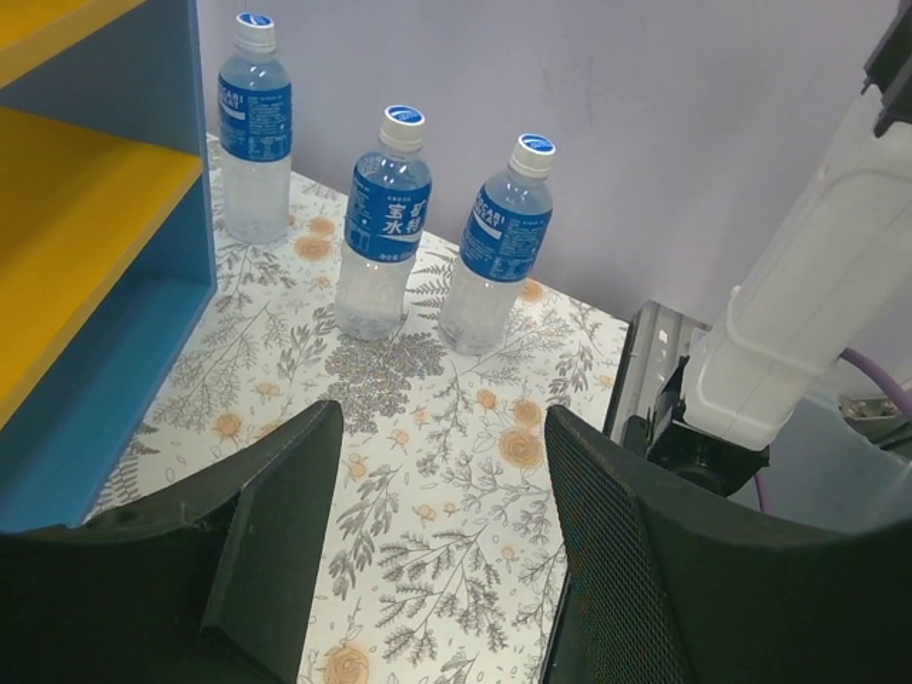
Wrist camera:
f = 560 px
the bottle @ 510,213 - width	63 millimetres.
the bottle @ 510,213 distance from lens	430 millimetres.
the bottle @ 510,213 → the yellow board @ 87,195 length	291 millimetres.
